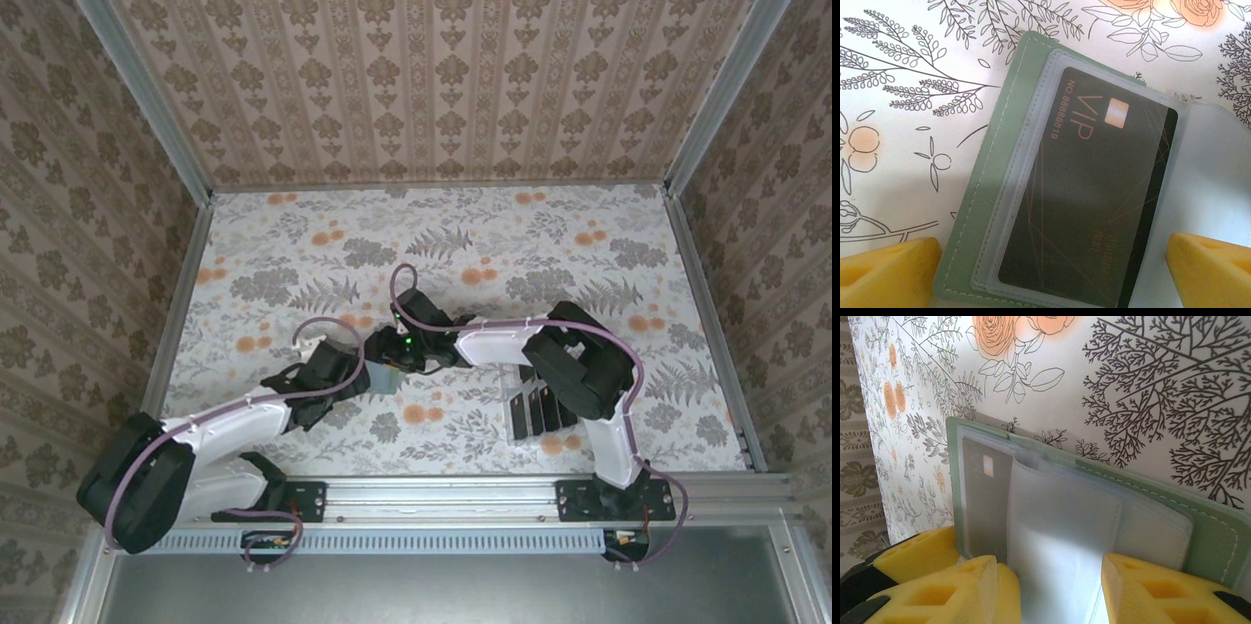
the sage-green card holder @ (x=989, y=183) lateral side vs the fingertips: left
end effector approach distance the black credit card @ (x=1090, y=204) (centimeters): 1
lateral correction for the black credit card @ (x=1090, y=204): right
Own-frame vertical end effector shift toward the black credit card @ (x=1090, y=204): up
